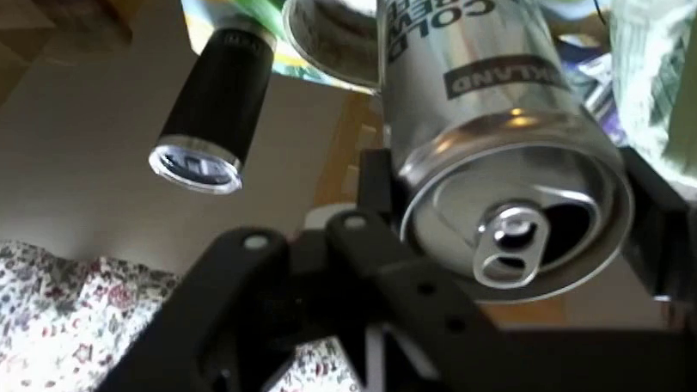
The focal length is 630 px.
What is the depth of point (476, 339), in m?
0.08
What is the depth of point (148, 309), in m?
1.31
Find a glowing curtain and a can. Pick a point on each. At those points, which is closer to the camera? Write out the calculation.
Glowing curtain: pixel (48, 325), depth ≈ 129.1 cm
Can: pixel (477, 41), depth ≈ 15.2 cm
Depths: 15.2 < 129.1
Answer: can
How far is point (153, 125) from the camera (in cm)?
153.4
